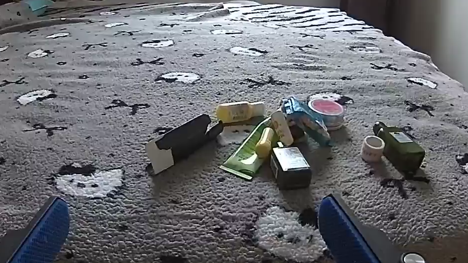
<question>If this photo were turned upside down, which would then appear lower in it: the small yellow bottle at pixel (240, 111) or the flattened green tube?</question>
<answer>the small yellow bottle</answer>
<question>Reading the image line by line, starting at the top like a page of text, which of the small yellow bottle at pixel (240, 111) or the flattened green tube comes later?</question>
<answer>the flattened green tube</answer>
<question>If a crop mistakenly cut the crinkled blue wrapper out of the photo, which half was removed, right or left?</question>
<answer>right</answer>
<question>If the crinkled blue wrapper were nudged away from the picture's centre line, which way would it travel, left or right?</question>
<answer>right</answer>
